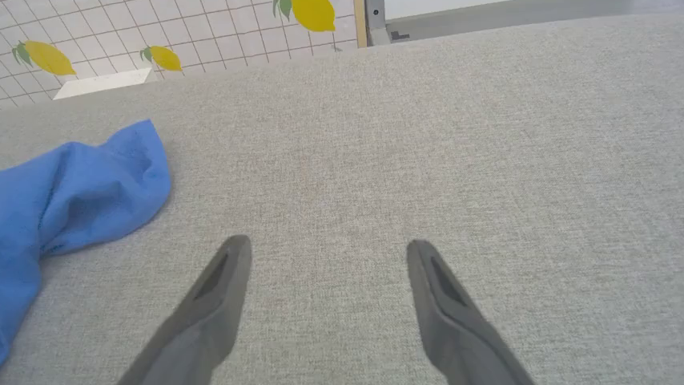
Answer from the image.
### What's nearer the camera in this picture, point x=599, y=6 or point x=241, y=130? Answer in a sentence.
Comparing point x=599, y=6 with point x=241, y=130, the nearer to the camera is point x=241, y=130.

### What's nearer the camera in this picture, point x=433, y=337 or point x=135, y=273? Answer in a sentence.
Comparing point x=433, y=337 with point x=135, y=273, the nearer to the camera is point x=433, y=337.

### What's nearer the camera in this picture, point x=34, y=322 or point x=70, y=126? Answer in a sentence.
Comparing point x=34, y=322 with point x=70, y=126, the nearer to the camera is point x=34, y=322.

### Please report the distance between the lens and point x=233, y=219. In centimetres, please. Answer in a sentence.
The depth of point x=233, y=219 is 21.6 cm.

